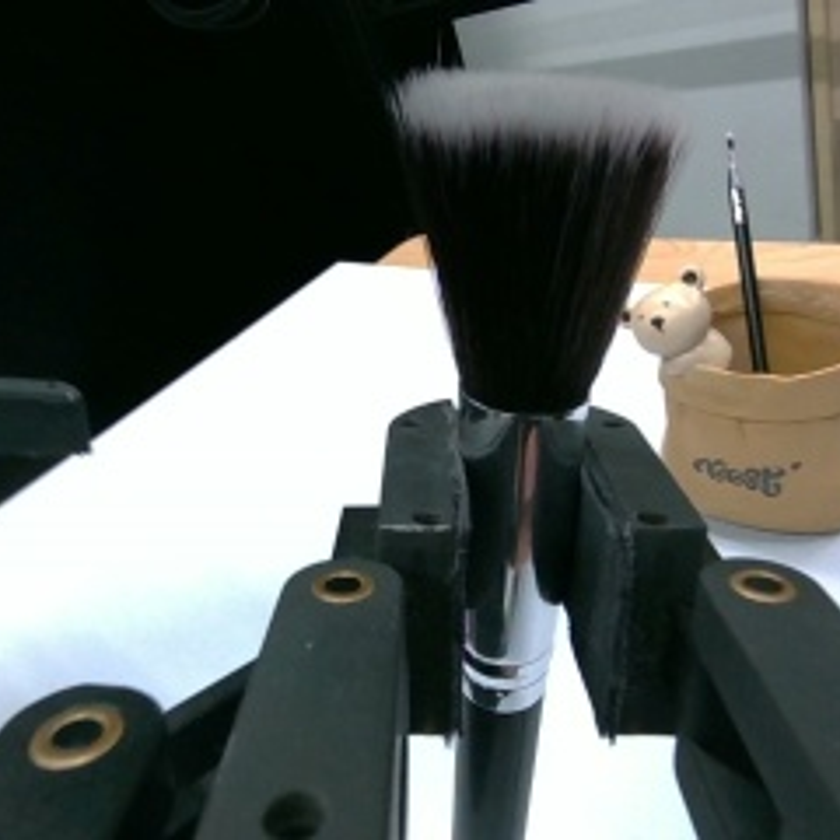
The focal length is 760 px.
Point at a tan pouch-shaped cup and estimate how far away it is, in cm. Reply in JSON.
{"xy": [771, 432], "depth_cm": 26.3}
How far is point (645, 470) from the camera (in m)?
0.083
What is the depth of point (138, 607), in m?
0.386
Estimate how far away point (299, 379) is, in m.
0.530
